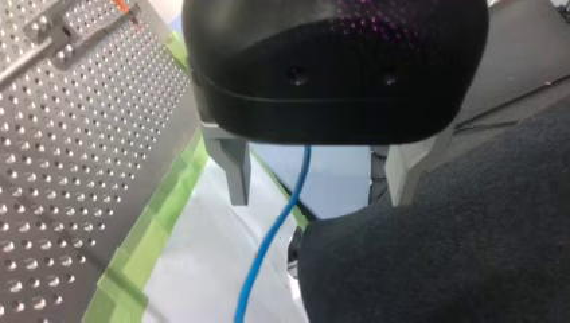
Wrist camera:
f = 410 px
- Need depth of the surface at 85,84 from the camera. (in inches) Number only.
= 16.9
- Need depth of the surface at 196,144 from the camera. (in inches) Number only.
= 23.1
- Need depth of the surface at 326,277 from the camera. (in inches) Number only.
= 28.3
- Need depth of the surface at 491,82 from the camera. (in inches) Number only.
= 44.5
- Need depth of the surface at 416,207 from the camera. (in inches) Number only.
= 28.7
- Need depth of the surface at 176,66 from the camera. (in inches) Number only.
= 25.4
